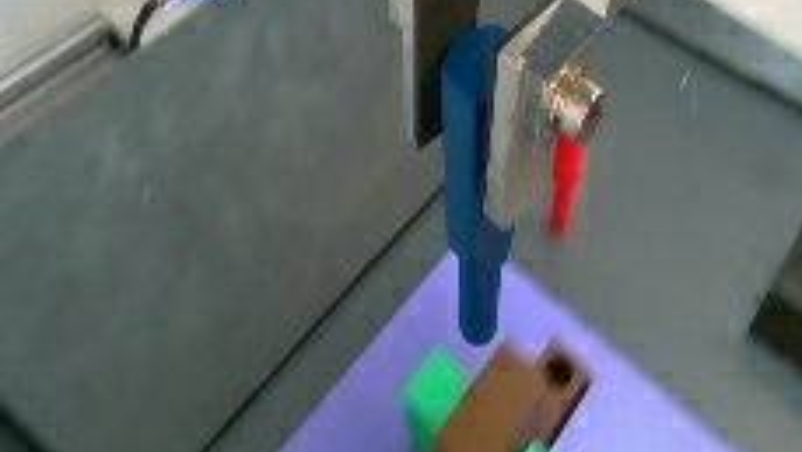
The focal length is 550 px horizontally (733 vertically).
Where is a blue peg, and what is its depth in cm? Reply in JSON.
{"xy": [474, 180], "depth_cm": 15.3}
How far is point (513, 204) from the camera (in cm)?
14.0
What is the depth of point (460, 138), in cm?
14.9
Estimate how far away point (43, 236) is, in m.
0.364
